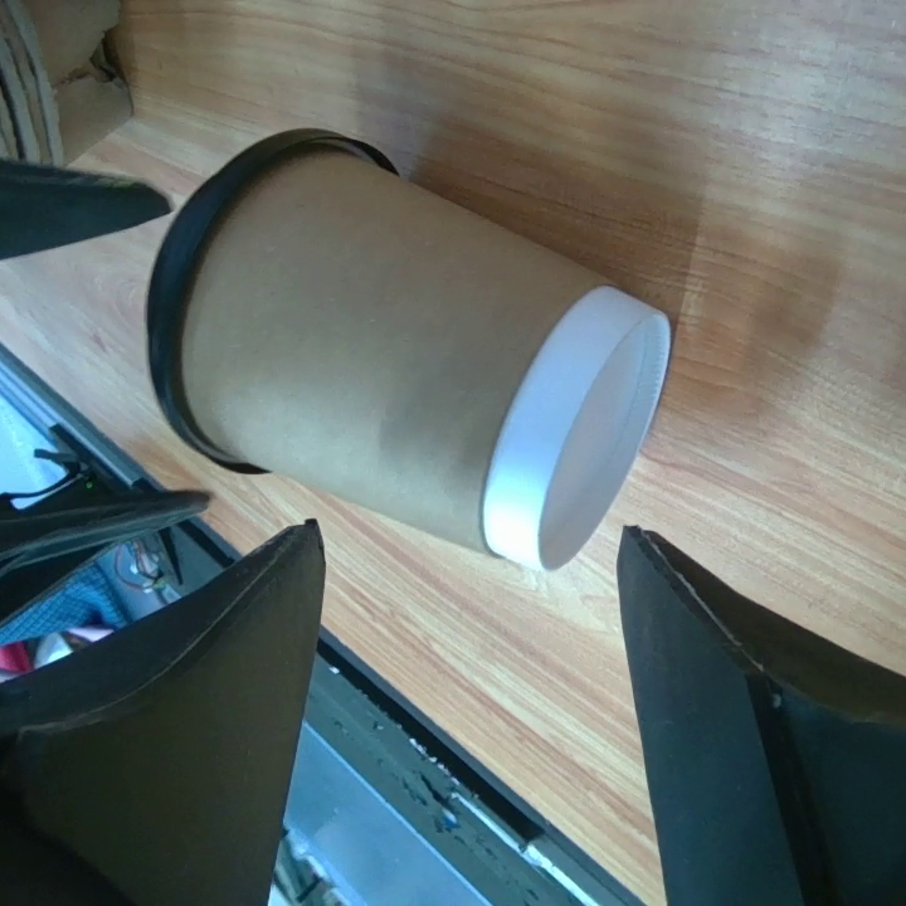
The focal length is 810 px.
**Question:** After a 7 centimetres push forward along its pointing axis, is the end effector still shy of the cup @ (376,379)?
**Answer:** Nope.

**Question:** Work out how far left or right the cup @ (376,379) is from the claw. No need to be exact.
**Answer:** Approximately 2 centimetres to the left.

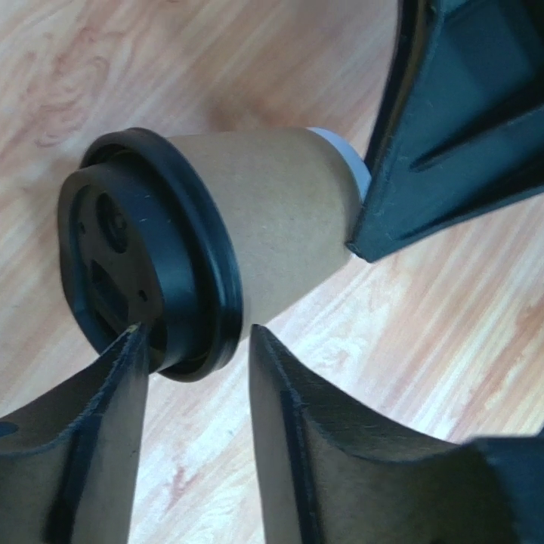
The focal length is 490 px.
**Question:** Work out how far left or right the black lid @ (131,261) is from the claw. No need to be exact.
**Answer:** Approximately 2 centimetres to the left.

